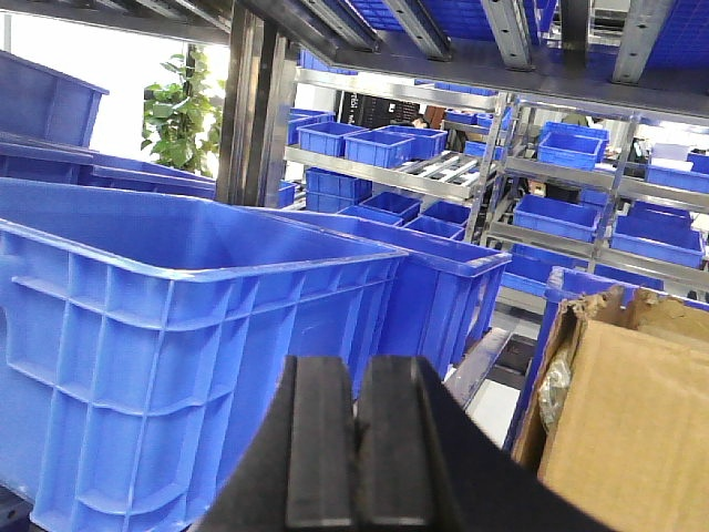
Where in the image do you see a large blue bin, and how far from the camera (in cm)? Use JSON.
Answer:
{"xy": [166, 334], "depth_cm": 28.6}

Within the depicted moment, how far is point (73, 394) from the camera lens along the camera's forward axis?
11.54 inches

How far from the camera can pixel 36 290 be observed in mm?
305

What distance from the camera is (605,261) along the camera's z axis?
2.134 m

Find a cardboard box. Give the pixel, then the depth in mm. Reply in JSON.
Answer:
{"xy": [620, 420], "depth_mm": 295}

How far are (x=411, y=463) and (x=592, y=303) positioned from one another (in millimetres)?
274

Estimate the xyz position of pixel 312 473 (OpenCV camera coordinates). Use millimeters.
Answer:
(-6, 32, 79)

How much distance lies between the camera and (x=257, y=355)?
0.372m

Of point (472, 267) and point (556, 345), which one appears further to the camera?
point (472, 267)

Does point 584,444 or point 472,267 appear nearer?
point 584,444

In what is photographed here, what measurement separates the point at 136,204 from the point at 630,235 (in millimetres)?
2005

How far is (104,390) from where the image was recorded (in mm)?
290

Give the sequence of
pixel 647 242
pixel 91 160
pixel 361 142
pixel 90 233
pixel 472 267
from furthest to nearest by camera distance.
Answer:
1. pixel 361 142
2. pixel 647 242
3. pixel 91 160
4. pixel 472 267
5. pixel 90 233

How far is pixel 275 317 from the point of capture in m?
0.379

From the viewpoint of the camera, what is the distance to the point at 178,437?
0.316 meters

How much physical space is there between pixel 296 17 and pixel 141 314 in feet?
2.274

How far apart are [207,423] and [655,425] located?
248mm

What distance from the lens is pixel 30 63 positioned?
1.067m

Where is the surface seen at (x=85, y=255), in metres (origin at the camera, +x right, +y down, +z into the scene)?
(-0.136, 0.004, 0.282)
